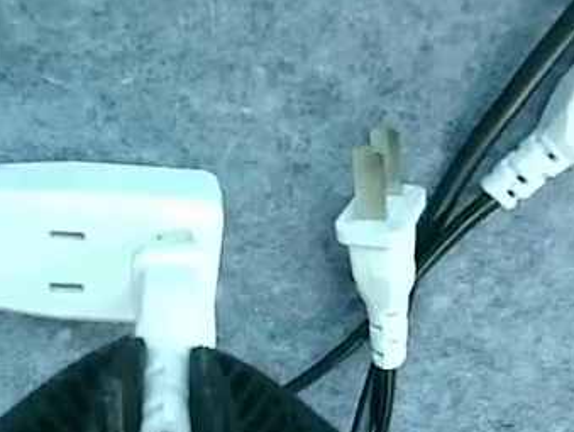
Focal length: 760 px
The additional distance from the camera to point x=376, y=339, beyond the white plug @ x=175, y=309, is 3.5 centimeters.
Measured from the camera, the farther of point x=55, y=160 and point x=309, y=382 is point x=309, y=382.
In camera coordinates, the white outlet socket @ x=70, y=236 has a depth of 14.8 centimeters.
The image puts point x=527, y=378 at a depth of 19.7 centimeters.
